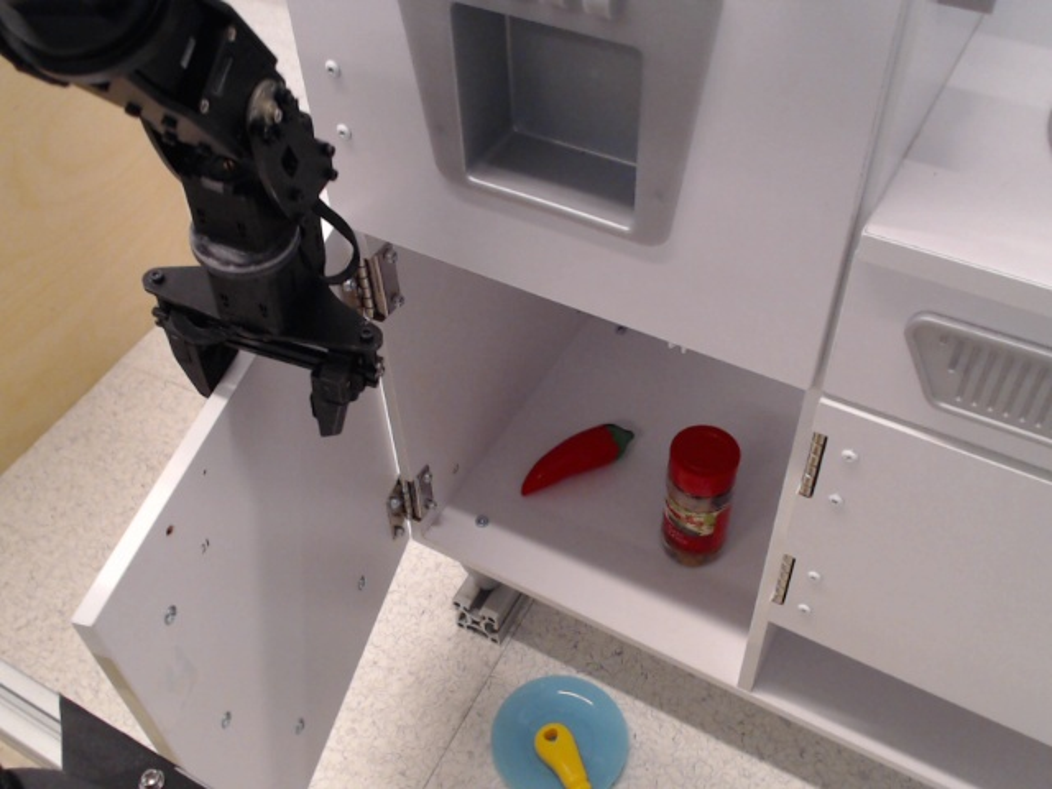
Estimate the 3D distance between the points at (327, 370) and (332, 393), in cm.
1.1
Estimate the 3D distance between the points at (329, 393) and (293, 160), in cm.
10.9
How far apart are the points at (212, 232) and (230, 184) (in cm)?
2.9
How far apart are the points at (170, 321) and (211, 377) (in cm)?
3.8
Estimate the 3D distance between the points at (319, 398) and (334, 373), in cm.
1.9
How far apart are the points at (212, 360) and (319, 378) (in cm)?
6.3
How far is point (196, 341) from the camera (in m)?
0.421
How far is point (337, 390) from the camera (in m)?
0.414
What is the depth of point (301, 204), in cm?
35.7
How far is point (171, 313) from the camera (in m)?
0.419
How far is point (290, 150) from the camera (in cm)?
33.8
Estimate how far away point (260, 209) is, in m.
0.344
